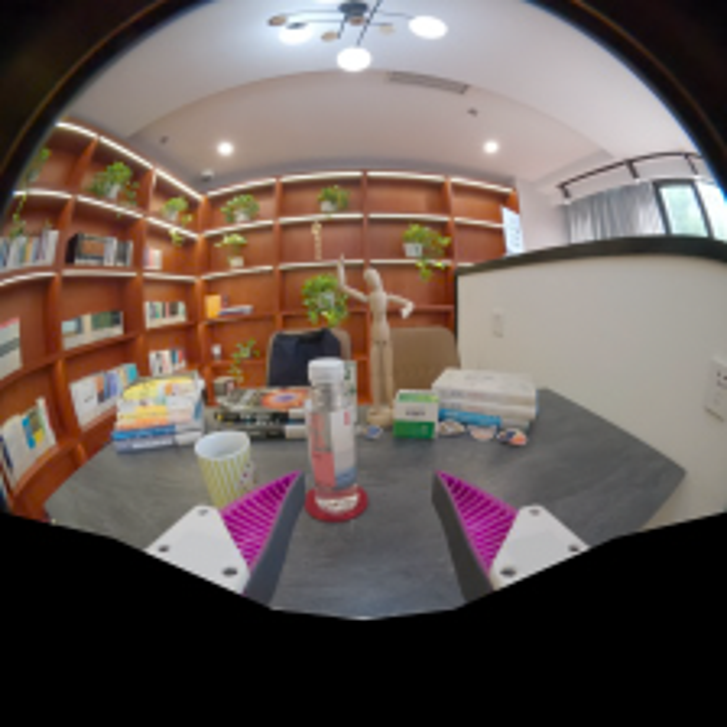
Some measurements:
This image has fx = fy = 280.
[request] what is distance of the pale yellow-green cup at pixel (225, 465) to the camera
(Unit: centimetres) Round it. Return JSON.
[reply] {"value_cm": 30}
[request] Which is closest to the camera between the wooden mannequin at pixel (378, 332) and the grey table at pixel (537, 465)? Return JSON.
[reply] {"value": "grey table"}
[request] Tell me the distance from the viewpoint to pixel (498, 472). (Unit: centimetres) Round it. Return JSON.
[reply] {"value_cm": 40}
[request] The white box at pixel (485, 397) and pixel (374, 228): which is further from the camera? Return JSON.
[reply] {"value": "pixel (374, 228)"}
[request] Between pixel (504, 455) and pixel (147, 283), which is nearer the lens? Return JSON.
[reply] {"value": "pixel (504, 455)"}
